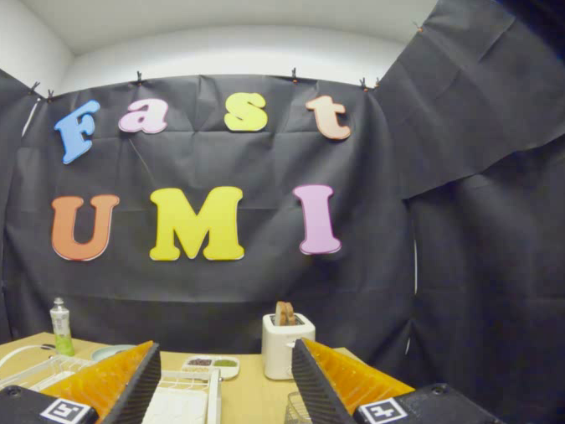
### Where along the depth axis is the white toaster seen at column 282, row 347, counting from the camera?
The depth of the white toaster seen at column 282, row 347 is 21.8in.

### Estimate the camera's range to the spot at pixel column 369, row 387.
The camera depth at the spot at pixel column 369, row 387 is 3.3in.

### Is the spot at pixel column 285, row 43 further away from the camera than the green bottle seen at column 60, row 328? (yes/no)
yes

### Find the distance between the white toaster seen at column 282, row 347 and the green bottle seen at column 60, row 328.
The 3D distance between the white toaster seen at column 282, row 347 and the green bottle seen at column 60, row 328 comes to 24.6in.

